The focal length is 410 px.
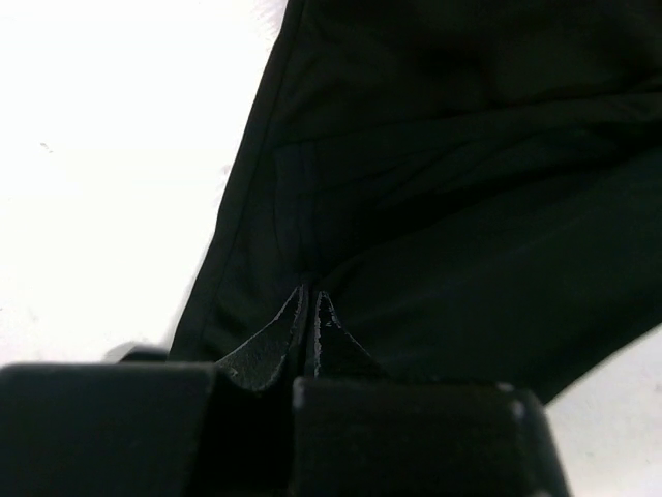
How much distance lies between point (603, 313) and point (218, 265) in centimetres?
19.0

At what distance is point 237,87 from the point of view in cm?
15.5

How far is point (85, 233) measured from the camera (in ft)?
0.586

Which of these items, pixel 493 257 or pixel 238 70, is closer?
pixel 238 70

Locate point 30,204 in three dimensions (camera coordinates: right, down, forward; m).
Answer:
(-0.129, -0.020, 0.172)

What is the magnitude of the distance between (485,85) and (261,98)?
8.7 cm

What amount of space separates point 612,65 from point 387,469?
0.182 metres

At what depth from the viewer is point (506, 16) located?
14.3 cm

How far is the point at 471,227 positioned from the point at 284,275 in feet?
0.280

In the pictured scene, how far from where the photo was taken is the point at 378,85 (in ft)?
0.506

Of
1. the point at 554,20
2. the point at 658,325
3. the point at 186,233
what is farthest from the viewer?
the point at 658,325

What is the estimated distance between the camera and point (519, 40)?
0.148 metres

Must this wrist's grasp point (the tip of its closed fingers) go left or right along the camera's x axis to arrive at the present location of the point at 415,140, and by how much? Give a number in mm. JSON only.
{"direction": "right", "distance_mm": 40}

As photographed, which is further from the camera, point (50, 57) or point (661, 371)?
point (661, 371)

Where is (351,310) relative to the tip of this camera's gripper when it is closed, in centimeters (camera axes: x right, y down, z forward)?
(1.6, 1.0, 4.3)

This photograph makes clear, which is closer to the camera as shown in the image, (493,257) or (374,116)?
(374,116)

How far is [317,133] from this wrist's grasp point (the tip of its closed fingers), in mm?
65

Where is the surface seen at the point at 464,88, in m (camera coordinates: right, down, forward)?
(0.052, -0.063, 0.156)

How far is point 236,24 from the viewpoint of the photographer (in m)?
0.145

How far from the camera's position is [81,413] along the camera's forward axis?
0.032 meters

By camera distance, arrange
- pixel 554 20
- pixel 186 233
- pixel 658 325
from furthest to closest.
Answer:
pixel 658 325 → pixel 186 233 → pixel 554 20

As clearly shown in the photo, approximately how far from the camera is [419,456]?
0.030 metres

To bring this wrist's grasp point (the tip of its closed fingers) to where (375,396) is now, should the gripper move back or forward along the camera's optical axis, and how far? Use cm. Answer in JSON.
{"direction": "back", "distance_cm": 11.7}

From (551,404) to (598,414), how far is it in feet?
0.103

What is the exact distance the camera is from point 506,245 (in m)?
0.182

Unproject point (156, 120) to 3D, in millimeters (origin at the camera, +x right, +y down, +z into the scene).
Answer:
(-68, -52, 159)

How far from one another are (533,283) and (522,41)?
10.7cm
